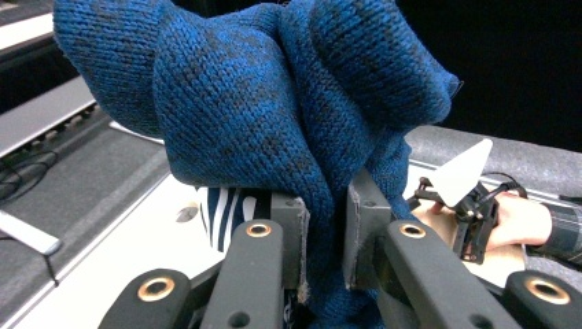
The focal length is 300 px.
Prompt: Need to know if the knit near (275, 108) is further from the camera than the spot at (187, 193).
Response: No

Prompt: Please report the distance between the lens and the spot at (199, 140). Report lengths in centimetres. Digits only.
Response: 8.0

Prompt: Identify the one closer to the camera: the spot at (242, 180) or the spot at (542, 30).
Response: spot at (242, 180)

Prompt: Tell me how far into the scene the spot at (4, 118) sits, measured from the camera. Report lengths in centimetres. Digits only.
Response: 129.5

